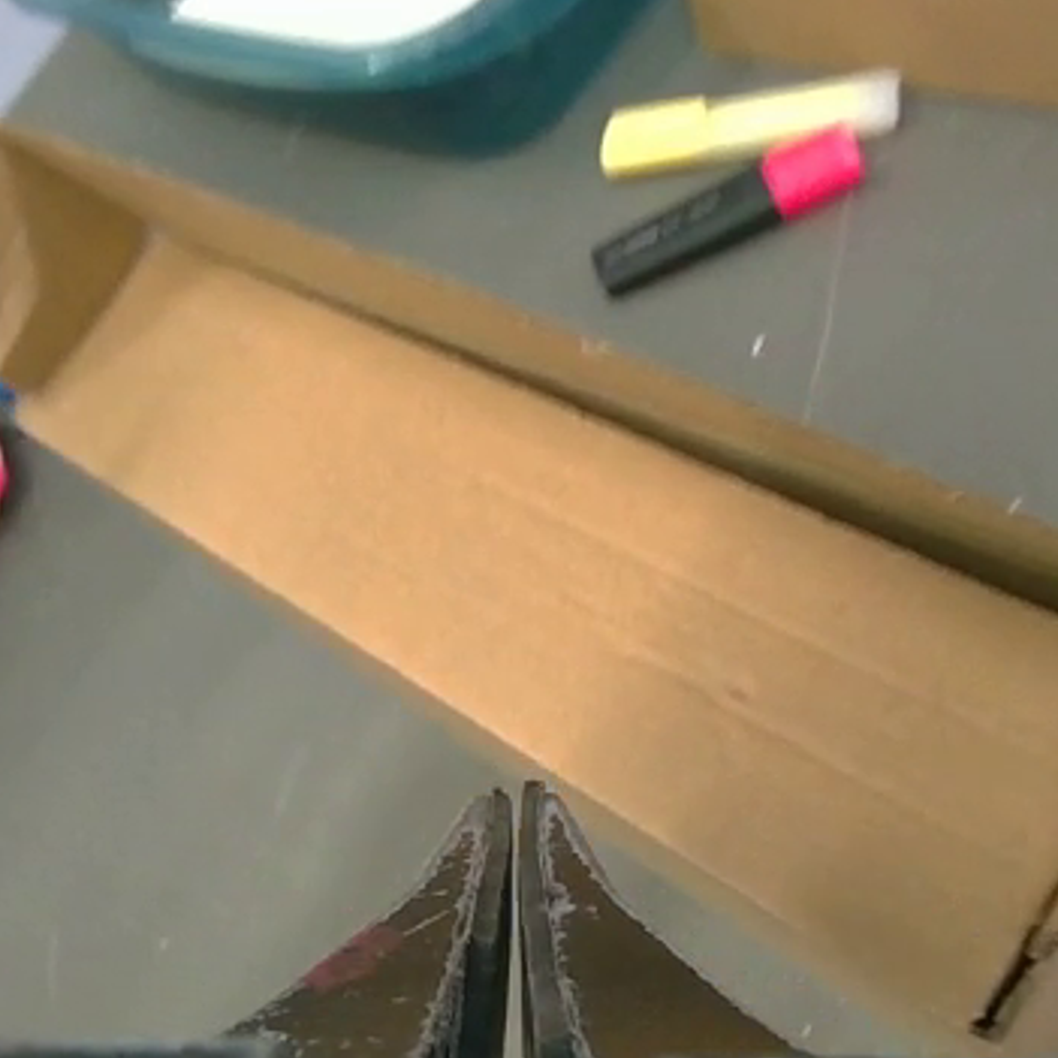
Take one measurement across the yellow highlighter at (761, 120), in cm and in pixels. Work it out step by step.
Real size ≈ 11.5 cm
Endpoints: (601, 146), (896, 99)
Apparent size = sqrt((896 - 601)^2 + (146 - 99)^2) = 299 px
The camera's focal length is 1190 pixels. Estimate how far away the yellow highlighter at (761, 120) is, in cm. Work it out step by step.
Depth = focal length * real size / apparent size = 1190 * 11.5 / 299 = 45.8 cm
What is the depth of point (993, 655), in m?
0.176
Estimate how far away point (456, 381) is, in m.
0.236
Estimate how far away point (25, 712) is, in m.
0.499
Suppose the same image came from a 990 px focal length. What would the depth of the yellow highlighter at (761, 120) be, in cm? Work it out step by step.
Depth = focal length * real size / apparent size = 990 * 11.5 / 299 = 38.1 cm
